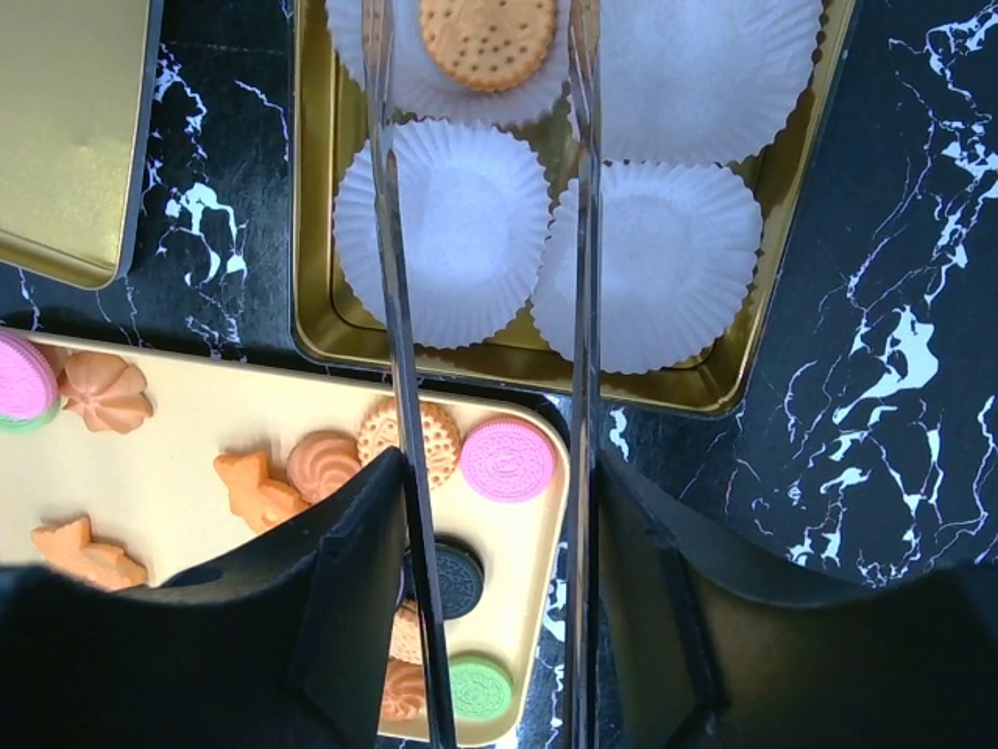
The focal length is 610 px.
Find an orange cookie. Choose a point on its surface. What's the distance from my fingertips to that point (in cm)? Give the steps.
Where the fingertips would meet: pixel (497, 461), depth ≈ 14.9 cm
Orange cookie: pixel (490, 46), depth ≈ 20.9 cm
Forward = object depth - fingertip depth = 20.9 - 14.9 = 6.0 cm
Right of the fingertips ≈ -0.3 cm
Down from the fingertips ≈ -13.5 cm
Distance = √(forward² + right² + down²) = √(6.0² + (-0.3)² + (-13.5)²) = 14.8 cm
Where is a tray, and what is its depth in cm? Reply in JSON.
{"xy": [78, 70], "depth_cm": 24.2}
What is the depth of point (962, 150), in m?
0.23
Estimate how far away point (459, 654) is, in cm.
34.0
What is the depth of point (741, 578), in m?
0.07
